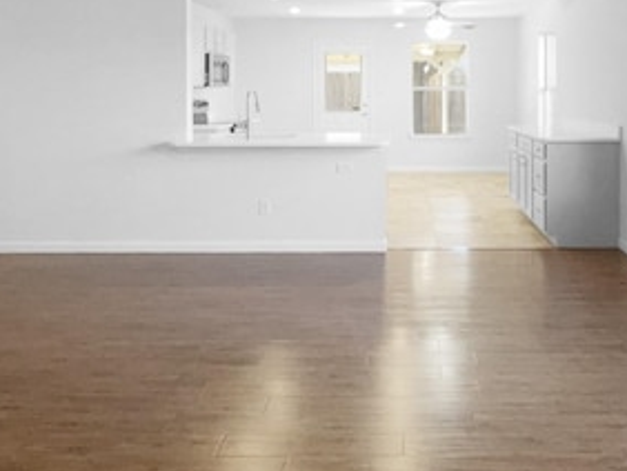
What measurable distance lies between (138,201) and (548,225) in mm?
3289

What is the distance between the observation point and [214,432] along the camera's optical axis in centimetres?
302

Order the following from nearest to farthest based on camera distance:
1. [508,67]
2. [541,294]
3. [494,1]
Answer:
[541,294], [494,1], [508,67]

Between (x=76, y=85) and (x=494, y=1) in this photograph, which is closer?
(x=76, y=85)

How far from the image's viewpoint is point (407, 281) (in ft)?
17.2

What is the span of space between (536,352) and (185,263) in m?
2.98

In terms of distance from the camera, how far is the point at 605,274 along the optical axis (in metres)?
5.35

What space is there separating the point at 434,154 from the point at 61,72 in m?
6.72

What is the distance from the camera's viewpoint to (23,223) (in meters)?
6.36

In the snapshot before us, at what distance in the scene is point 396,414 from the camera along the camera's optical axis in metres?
3.12

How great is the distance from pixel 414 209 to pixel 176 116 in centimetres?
303

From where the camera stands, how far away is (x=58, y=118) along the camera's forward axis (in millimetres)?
6217

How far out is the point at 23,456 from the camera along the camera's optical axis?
2883 millimetres

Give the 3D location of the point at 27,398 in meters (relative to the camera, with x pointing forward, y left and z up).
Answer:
(3.42, 1.16, -0.66)

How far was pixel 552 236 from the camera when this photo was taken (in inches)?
251

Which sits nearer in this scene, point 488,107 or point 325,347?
point 325,347

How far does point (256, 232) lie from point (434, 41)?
247 inches

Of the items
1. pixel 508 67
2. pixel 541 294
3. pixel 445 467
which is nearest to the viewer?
pixel 445 467

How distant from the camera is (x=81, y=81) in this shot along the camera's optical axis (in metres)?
6.16

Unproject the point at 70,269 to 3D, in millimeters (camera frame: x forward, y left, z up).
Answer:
(5816, 1717, -228)

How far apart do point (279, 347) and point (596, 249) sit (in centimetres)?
334

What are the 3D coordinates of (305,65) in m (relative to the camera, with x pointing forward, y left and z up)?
(11.58, 0.10, 2.53)

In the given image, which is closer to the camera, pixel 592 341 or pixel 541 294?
pixel 592 341
